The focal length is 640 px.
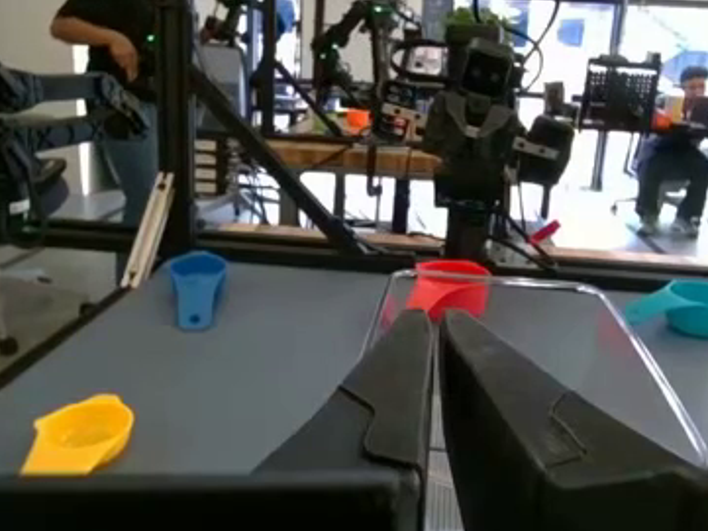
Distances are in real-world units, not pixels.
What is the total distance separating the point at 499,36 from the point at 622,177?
3604 millimetres

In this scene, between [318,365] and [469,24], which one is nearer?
[318,365]

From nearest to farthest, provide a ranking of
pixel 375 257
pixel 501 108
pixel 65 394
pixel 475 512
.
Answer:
pixel 475 512, pixel 65 394, pixel 501 108, pixel 375 257

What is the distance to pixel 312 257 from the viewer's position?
0.797 meters

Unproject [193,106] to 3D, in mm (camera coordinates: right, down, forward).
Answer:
(-195, -194, 790)

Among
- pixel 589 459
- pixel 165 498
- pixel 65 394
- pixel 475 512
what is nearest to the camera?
pixel 165 498

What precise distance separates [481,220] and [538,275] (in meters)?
0.113

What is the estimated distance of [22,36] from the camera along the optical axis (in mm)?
3056

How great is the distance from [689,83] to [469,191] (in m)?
3.728

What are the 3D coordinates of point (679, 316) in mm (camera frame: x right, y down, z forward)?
(338, 53, 652)

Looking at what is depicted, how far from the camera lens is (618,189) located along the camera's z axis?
3889 mm

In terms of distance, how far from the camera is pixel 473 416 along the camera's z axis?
0.274 ft

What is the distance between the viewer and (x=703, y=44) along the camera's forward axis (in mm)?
3847

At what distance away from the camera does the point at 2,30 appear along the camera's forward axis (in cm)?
305.2

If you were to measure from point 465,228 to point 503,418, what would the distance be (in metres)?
0.696

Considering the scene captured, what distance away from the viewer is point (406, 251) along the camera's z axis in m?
0.809

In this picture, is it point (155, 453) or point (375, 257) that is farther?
point (375, 257)

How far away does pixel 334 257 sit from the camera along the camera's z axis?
0.794 metres

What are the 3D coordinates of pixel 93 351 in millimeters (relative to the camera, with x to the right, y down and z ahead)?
(-218, 72, 554)

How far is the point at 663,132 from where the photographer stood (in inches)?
143.11

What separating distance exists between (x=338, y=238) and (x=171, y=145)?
232mm

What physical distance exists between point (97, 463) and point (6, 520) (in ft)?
1.306

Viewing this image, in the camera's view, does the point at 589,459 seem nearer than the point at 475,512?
Yes
